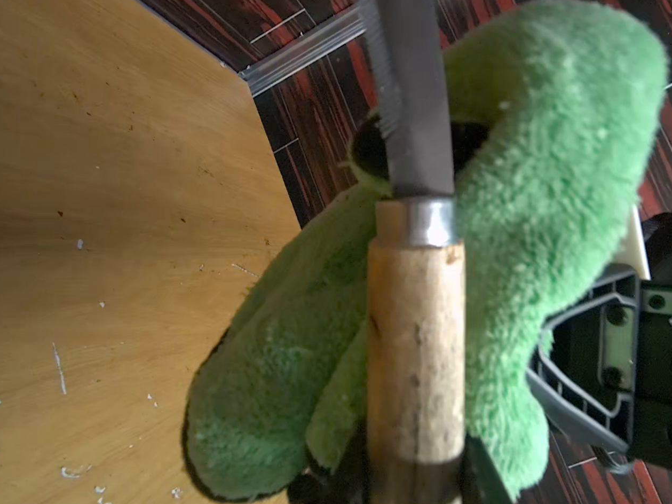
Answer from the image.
Give the depth of point 13,95 relative to the camera.
0.315 meters
Give the depth of point 542,51 relative to the camera.
0.066 meters
Give the depth of point 212,130 relative to the camera.
0.525 meters
Give the depth of point 573,455 relative to the camera.
0.519 meters
Give the depth of point 200,20 relative to the camera.
0.575 meters
